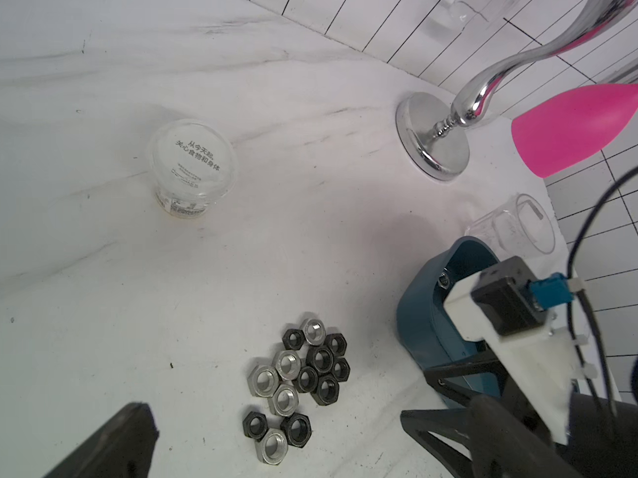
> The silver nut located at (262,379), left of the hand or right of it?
Left
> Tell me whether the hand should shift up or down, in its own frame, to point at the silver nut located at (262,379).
Down
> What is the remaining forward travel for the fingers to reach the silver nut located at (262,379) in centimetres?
14.1 cm
